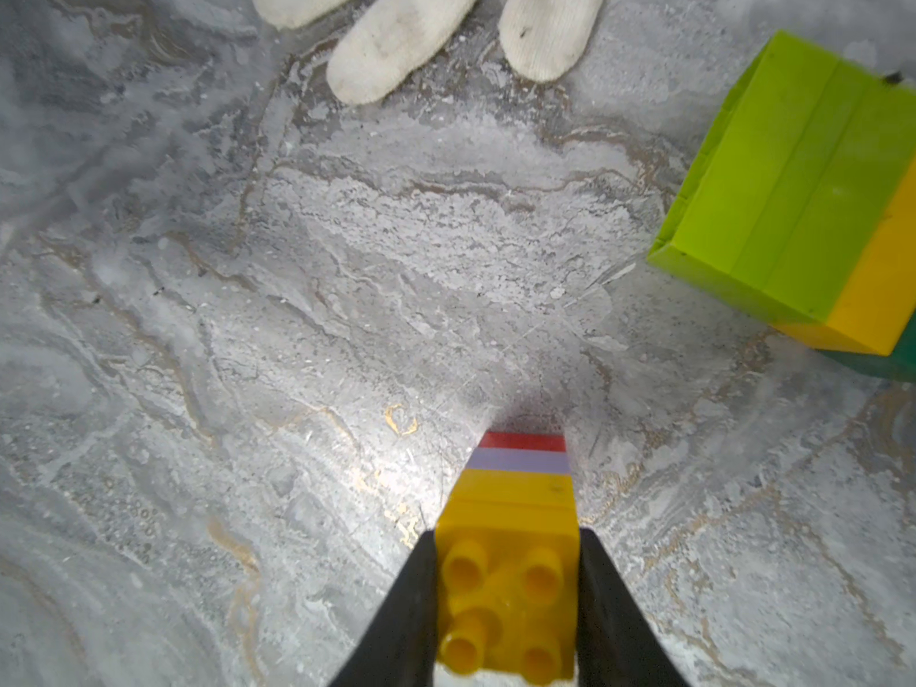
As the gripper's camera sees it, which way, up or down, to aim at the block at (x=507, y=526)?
up

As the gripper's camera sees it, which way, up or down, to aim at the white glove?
up

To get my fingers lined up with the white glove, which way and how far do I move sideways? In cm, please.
left by 4.0 centimetres

